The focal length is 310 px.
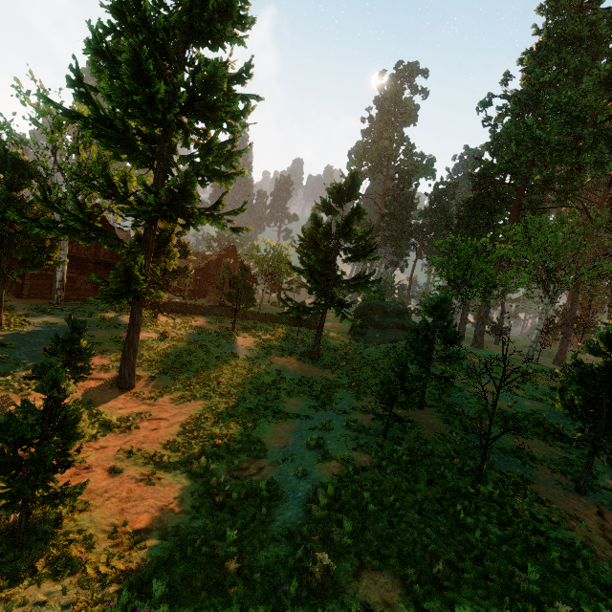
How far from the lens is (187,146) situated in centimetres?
1444

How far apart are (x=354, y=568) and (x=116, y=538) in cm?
545

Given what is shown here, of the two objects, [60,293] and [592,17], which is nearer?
[60,293]

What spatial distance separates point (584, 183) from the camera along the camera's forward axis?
3909 cm

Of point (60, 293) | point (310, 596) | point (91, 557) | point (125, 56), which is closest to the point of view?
point (310, 596)

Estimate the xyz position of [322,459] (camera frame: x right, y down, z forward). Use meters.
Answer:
(0.61, 5.57, 11.11)

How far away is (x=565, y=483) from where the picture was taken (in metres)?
11.4

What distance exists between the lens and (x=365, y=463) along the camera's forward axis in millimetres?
10969

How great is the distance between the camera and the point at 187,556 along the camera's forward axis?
21.8ft

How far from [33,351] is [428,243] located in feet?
207

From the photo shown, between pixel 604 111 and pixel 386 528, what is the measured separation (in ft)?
147

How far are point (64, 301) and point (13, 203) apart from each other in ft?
36.6

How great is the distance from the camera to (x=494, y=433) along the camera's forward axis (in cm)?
1470

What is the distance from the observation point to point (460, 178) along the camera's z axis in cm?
7544

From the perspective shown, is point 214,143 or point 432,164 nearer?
point 214,143

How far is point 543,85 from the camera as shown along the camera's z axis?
2986 cm

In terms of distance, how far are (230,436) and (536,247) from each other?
38704 mm

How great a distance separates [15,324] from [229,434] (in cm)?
1327

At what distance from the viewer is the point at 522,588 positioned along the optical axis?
21.7ft

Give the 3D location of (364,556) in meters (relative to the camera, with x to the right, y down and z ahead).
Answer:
(1.35, 5.72, 7.00)

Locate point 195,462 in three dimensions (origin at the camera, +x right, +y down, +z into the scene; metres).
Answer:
(-3.73, 5.28, 10.34)

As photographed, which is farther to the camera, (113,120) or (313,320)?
(313,320)

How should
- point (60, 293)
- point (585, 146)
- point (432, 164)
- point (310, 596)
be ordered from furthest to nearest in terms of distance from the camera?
point (432, 164) → point (585, 146) → point (60, 293) → point (310, 596)
